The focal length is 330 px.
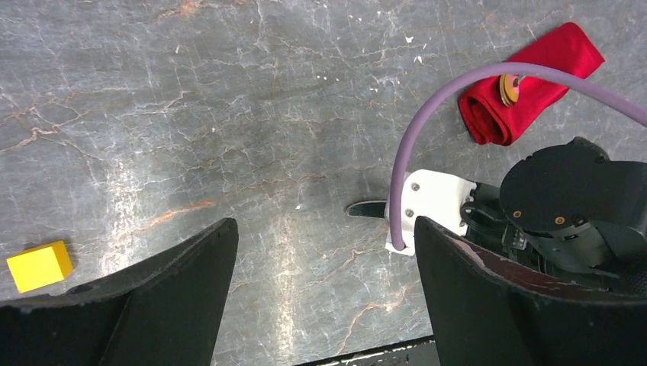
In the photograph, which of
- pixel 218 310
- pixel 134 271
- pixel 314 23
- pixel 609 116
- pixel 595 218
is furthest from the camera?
pixel 609 116

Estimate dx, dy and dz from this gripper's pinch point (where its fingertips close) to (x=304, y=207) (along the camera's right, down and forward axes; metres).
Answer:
(-0.023, 0.004, 0.179)

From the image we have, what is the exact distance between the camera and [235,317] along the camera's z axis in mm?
304

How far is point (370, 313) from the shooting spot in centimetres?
36.5

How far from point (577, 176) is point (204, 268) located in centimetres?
18.6

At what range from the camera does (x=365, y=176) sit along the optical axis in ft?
1.166

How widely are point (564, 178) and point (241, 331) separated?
0.930 feet

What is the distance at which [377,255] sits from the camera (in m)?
0.366

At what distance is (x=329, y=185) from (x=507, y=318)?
0.890 feet

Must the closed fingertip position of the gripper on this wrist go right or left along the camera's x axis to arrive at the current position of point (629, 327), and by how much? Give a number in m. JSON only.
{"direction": "right", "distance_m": 0.044}

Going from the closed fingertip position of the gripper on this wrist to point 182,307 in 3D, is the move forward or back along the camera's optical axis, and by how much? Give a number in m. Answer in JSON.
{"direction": "back", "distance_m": 0.057}

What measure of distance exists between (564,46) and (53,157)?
600mm

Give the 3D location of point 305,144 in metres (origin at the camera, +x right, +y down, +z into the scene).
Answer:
(-0.023, -0.039, 0.326)

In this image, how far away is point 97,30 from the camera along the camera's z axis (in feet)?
0.827

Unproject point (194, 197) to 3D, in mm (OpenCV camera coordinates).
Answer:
(-117, 11, 286)

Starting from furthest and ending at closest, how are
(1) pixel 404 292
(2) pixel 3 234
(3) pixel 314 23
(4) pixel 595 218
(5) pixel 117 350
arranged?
(1) pixel 404 292, (3) pixel 314 23, (2) pixel 3 234, (4) pixel 595 218, (5) pixel 117 350

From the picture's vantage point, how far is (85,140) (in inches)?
9.92

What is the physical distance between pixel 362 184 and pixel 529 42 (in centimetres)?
33.1

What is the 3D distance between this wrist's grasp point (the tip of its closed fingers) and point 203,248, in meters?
0.057

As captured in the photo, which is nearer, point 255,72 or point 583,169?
point 583,169

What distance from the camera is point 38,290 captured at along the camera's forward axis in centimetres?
24.4

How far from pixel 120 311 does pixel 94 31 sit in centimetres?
27.2

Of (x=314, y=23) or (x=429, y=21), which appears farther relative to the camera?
(x=429, y=21)

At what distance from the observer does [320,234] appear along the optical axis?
13.23 inches

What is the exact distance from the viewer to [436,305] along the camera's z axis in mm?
119

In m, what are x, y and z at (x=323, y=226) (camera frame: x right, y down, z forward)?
(-0.005, 0.044, 0.337)

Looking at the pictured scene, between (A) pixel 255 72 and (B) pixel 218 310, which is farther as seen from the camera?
(A) pixel 255 72
